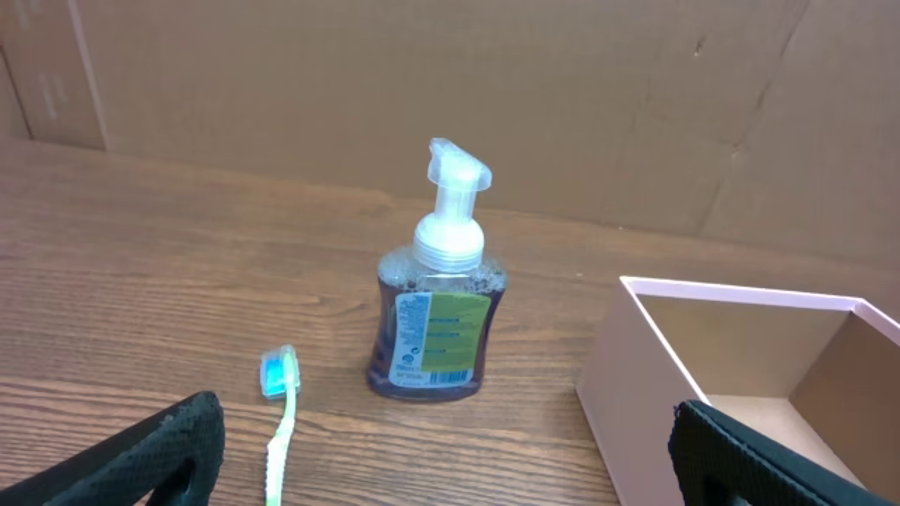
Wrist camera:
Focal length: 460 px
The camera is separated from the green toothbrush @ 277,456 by 26.0 cm.
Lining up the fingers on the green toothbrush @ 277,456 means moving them 9.9 cm to the left and 14.6 cm down.
